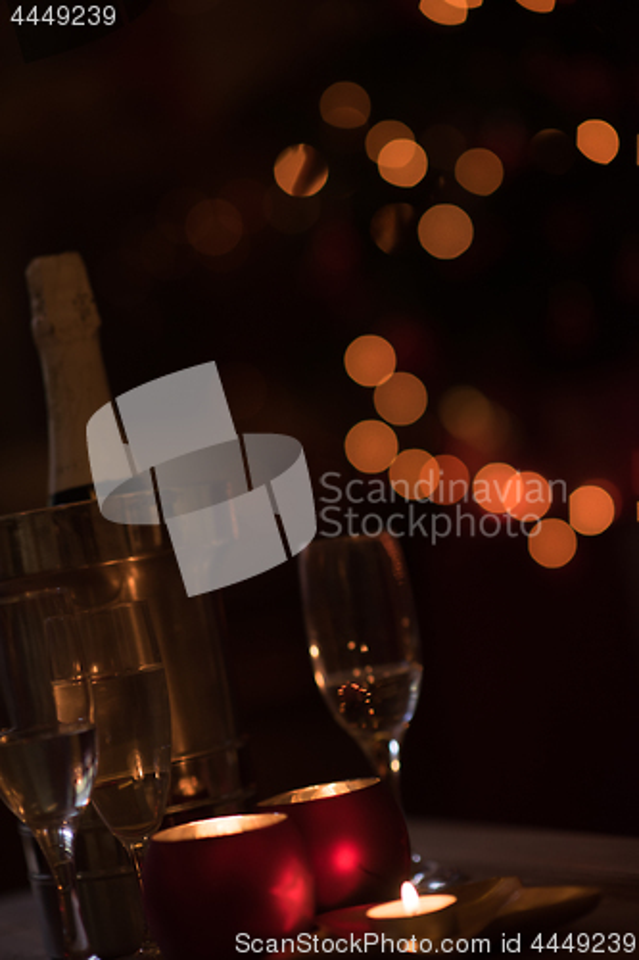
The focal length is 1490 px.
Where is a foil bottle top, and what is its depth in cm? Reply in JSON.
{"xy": [62, 298], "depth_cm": 91.0}
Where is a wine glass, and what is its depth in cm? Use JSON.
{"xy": [363, 642], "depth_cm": 91.4}
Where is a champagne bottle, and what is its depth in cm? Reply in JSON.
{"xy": [68, 369], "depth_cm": 92.7}
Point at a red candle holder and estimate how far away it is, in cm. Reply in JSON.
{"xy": [350, 840], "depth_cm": 76.3}
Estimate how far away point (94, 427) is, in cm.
93.3
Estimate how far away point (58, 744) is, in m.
0.752
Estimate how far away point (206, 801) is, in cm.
85.1
